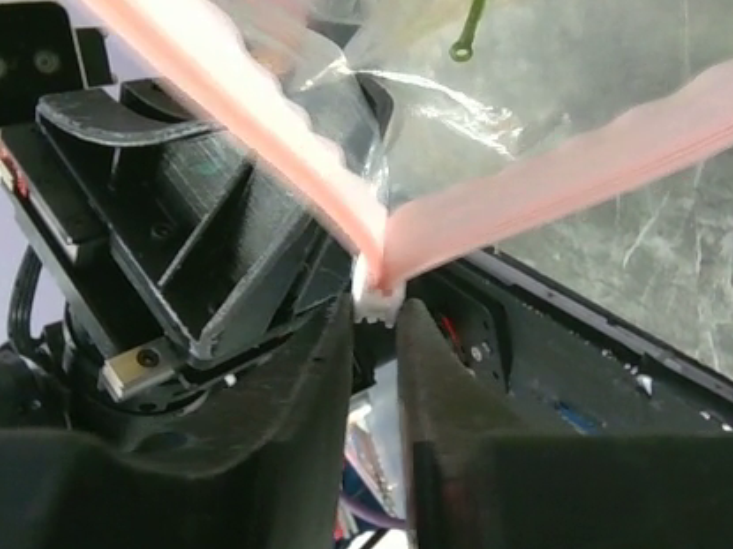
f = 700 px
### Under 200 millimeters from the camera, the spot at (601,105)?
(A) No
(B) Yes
(A)

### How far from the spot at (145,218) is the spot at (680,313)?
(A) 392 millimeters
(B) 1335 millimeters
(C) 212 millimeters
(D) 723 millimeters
(C)

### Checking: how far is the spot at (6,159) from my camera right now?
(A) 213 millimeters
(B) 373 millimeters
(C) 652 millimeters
(A)

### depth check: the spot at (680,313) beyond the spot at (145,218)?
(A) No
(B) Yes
(B)

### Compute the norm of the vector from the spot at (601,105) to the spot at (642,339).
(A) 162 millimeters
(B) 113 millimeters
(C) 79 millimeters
(B)

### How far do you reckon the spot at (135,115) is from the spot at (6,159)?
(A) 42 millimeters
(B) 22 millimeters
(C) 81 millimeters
(A)

